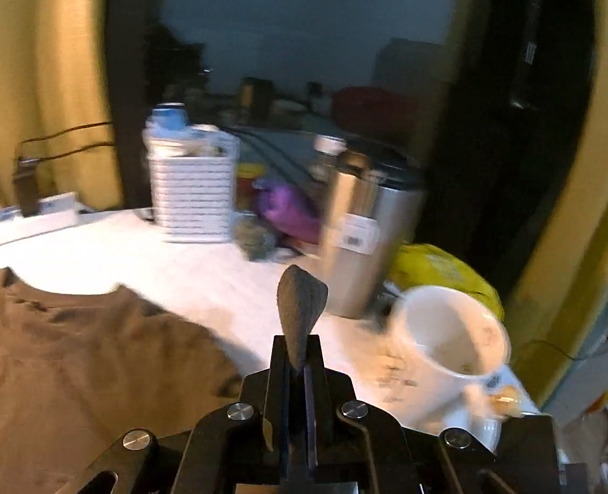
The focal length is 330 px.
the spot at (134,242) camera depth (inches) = 15.1
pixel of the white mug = (451,355)
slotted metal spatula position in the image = slotted metal spatula not found
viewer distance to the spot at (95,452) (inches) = 6.4
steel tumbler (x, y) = (367,254)
